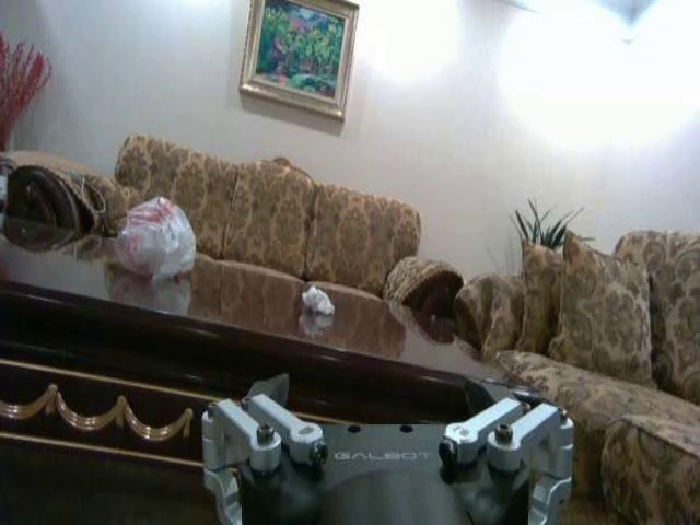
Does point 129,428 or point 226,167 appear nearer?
point 129,428

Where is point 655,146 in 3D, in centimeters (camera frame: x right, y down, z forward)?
(243.9, -74.1, 287.0)

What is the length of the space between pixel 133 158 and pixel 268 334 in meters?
2.28

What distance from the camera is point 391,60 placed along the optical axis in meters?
2.84

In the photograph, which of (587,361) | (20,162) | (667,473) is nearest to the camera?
(667,473)

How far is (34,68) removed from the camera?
98.28 inches

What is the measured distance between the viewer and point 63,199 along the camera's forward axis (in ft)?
5.77

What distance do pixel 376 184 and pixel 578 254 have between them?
5.380 ft

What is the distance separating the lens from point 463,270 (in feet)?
9.54

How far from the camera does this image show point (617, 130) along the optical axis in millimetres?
3053

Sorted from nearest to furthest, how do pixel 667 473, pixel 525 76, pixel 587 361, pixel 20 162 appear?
pixel 667 473
pixel 587 361
pixel 20 162
pixel 525 76

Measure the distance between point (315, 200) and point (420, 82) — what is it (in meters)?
1.16

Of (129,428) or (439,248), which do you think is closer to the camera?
(129,428)

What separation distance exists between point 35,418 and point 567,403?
1.31 metres

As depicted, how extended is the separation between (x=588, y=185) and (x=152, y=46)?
363.1cm

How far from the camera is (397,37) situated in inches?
111.86

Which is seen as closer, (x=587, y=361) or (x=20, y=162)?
(x=587, y=361)

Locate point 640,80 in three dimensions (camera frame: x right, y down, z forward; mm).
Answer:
(2400, -1181, 2976)

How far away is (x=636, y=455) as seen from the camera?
0.86 m

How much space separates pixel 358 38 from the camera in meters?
2.81

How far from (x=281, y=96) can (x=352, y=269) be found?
1179mm

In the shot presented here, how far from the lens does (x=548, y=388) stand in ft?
3.89

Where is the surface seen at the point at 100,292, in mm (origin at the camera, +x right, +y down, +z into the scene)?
(-463, 34, 641)
